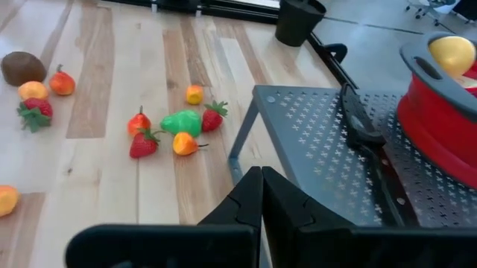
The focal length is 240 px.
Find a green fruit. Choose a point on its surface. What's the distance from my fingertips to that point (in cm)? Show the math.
Where the fingertips would meet: at (262, 176), depth ≈ 10.9 cm
Green fruit: at (181, 122), depth ≈ 35.6 cm
Forward = object depth - fingertip depth = 35.6 - 10.9 = 24.7 cm
Right of the fingertips ≈ -9.5 cm
Down from the fingertips ≈ -3.7 cm
Distance = √(forward² + right² + down²) = √(24.7² + (-9.5)² + (-3.7)²) = 26.7 cm
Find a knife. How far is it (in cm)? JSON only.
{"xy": [365, 138], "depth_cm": 22.4}
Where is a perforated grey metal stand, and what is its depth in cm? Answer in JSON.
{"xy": [323, 164], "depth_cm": 21.0}
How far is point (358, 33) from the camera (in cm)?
331.8
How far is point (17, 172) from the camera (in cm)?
27.0
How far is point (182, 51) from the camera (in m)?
0.502
